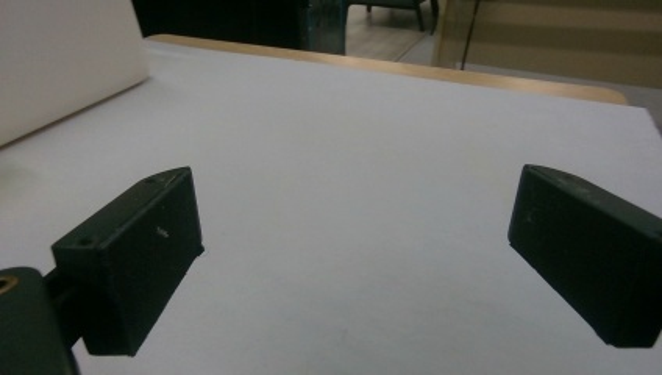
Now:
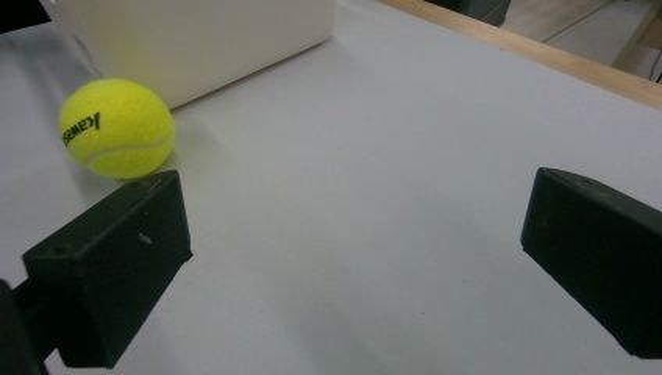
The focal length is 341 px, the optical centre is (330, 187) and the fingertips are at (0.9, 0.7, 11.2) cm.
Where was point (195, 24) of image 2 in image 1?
out of view
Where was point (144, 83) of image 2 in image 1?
out of view
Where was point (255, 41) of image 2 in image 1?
[62, 84]
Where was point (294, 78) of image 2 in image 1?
[115, 112]
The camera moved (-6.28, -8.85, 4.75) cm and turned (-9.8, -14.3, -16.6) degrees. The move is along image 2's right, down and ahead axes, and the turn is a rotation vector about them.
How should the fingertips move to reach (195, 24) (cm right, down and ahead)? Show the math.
Same point in image 1: out of view, so can't triangulate
Depth ≈ 26.4 cm
Right of the camera = (x − centre x) × depth ÷ focal length = (195 − 330) × 26.4 ÷ 341 = -10.5 cm
Down from the camera = (y − centre y) × depth ÷ focal length = (24 − 187) × 26.4 ÷ 341 = -12.6 cm
From the fingertips = (right, down, depth) − fingertips = (-10.5, -12.6, 26.4) − (0.9, 0.7, 11.2) = (-11.4, -13.3, 15.2) cm
Between the fingers? no
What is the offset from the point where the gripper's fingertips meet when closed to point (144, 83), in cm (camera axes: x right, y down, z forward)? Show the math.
Same point in image 1: out of view, so can't triangulate
Depth ≈ 26.6 cm
Right of the camera ≈ -14.7 cm
Down from the camera ≈ -8.2 cm
From the fingertips = (right, down, depth) − fingertips = (-14.7, -8.2, 26.6) − (0.9, 0.7, 11.2) = (-15.6, -8.9, 15.4) cm
Between the fingers? no
